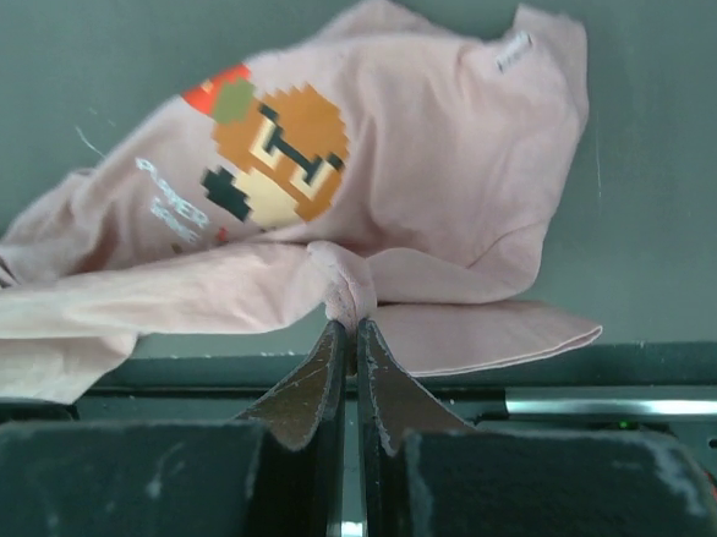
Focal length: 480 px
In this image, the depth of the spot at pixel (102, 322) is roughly 34.4 centimetres.
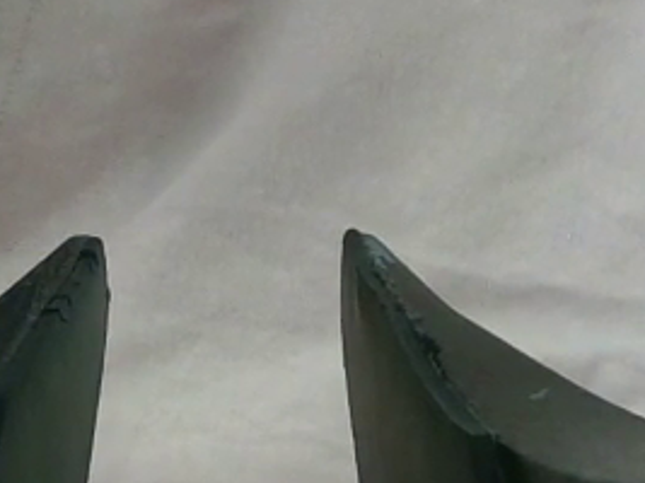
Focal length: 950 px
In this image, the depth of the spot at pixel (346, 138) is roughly 20.6 centimetres.
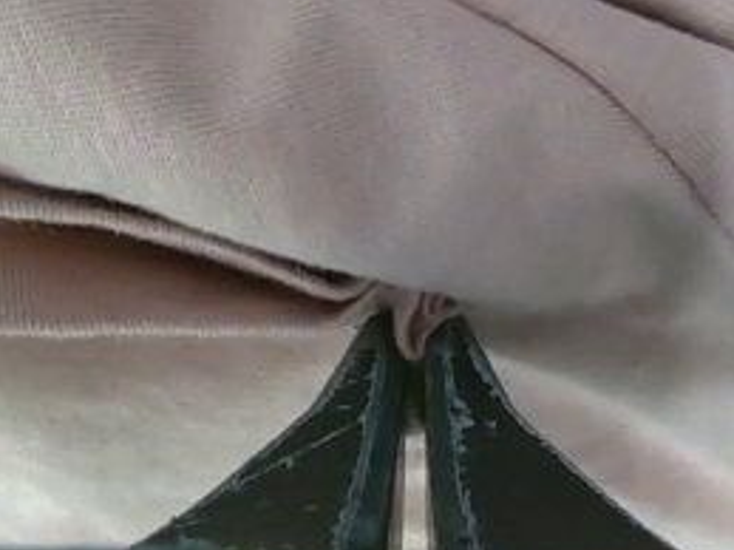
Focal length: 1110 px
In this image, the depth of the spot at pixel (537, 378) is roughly 14.9 centimetres.
